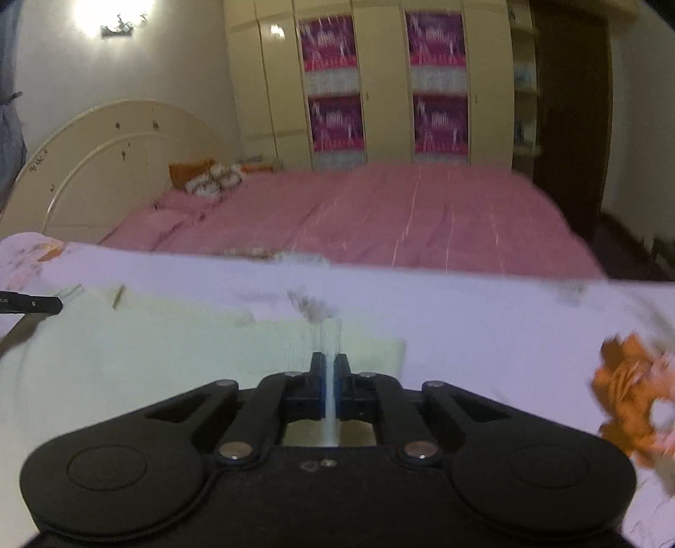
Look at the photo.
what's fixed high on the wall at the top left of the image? It's a lit wall lamp.
Please compute the straight-line distance between the pink cover @ (401, 210) and the point at (335, 39). Give it in inches. A rough figure will do. Roughly 59 in
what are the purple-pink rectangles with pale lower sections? They look like posters or calendars stuck on the cupboard doors.
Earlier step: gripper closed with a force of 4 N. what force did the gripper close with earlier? 4 N
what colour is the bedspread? The bedspread is pink.
